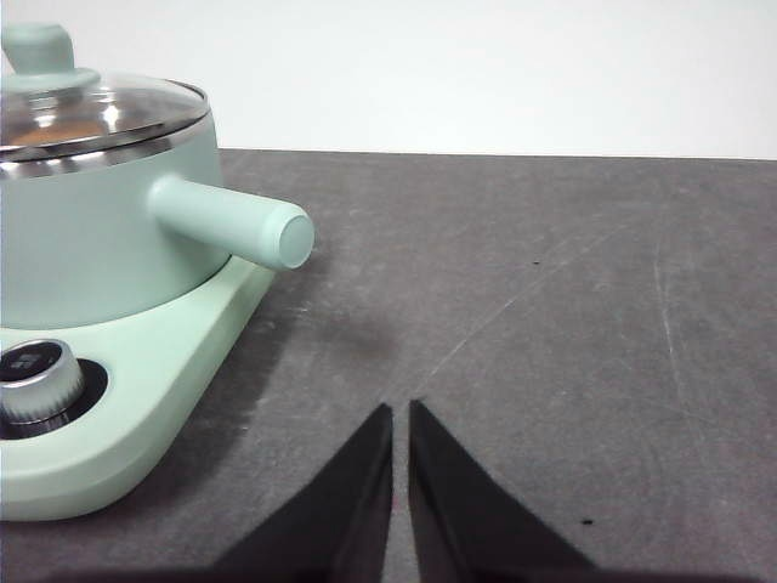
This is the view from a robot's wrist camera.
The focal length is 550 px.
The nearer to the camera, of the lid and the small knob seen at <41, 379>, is the small knob.
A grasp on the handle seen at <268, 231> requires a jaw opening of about 0.027 meters.
